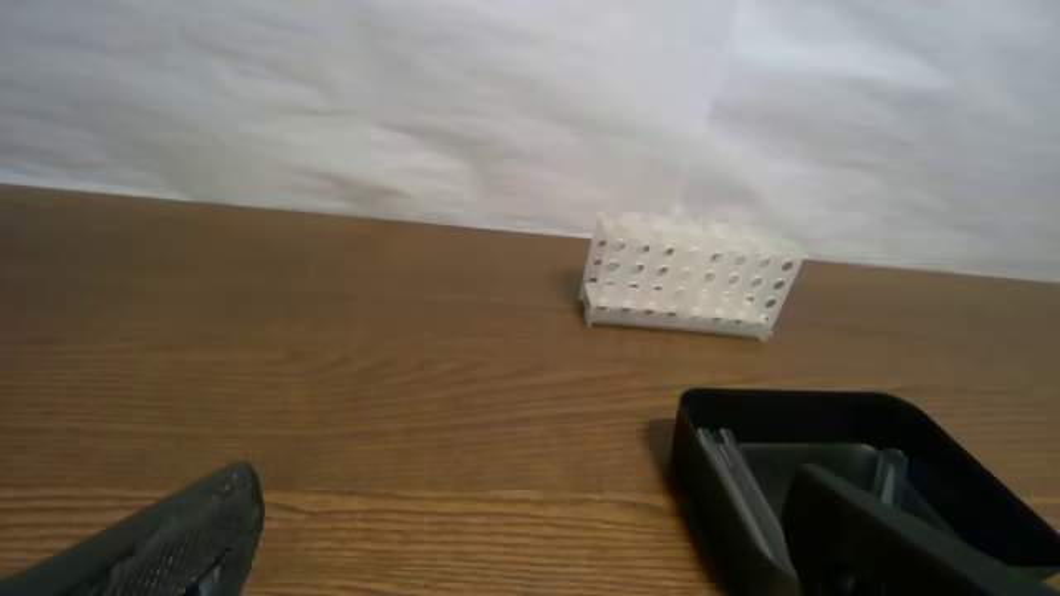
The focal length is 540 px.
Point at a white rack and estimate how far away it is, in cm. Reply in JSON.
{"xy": [689, 275], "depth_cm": 48.9}
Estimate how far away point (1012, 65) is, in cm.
61.0
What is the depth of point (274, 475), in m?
0.302
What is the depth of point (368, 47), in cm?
53.8
